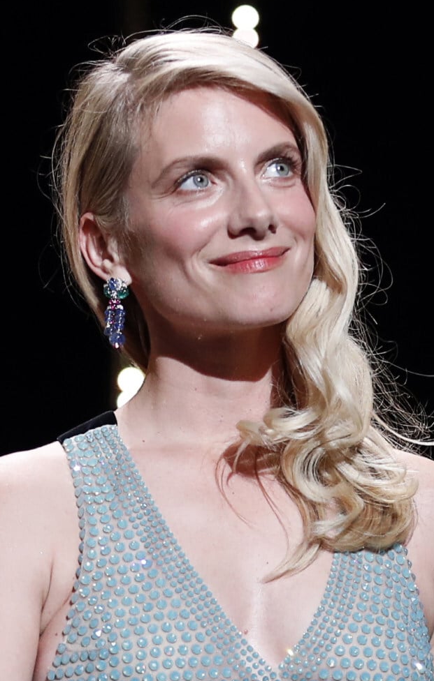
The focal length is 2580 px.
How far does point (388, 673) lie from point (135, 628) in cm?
36

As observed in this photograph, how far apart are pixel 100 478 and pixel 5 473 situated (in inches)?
6.3

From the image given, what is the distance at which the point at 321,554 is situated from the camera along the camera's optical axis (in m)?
3.87

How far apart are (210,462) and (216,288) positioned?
1.02 ft

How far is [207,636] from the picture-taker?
364 cm

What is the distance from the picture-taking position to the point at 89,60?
5.29 metres

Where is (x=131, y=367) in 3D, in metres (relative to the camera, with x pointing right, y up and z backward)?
(-0.19, -0.06, -5.73)

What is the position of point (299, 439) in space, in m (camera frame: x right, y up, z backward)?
(0.13, -0.15, -3.99)

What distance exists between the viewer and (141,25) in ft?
16.9

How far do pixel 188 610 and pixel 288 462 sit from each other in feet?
1.29

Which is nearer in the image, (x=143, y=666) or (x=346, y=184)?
(x=143, y=666)

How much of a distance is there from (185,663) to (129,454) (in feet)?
1.72

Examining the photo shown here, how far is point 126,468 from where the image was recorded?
3986 millimetres

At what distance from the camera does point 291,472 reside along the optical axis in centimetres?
398

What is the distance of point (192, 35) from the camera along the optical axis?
13.6 feet

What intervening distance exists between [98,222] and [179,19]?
1032 millimetres

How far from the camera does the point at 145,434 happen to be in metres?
4.09

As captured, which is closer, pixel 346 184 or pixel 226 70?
pixel 226 70

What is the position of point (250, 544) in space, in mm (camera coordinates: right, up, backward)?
(50, -304, -3842)

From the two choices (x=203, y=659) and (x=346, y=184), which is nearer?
(x=203, y=659)

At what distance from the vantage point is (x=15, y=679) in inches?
141
